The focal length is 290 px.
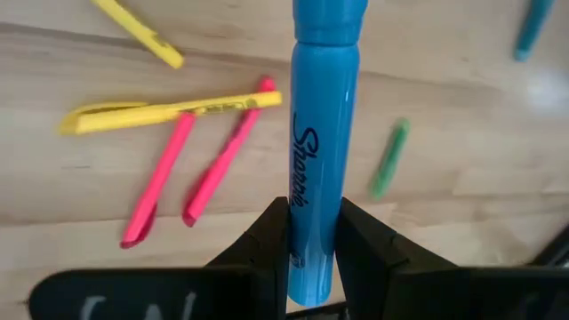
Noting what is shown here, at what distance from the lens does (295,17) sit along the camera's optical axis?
66 millimetres

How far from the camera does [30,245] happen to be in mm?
218

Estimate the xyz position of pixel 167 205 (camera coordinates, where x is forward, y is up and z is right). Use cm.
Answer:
(23.5, -3.5, -9.7)

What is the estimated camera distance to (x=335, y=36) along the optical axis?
6.3 cm

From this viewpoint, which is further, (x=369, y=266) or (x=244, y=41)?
(x=244, y=41)

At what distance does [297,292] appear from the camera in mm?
97

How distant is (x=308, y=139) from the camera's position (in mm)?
75

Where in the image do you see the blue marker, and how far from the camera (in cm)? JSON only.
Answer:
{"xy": [322, 133], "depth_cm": 7.3}

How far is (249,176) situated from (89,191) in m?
0.118

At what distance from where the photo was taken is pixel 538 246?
1.844ft

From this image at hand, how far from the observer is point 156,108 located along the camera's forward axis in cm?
17.9

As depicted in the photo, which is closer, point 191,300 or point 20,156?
point 191,300

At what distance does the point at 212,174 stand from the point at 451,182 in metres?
0.281

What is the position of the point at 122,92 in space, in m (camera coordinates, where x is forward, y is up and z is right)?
(0.177, 0.043, -0.102)

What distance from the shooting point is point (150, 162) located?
0.209 metres

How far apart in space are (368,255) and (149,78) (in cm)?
16.8

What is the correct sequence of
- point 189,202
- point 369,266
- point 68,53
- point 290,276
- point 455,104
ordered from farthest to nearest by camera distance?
1. point 455,104
2. point 189,202
3. point 68,53
4. point 290,276
5. point 369,266

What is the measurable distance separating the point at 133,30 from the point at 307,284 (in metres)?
0.156
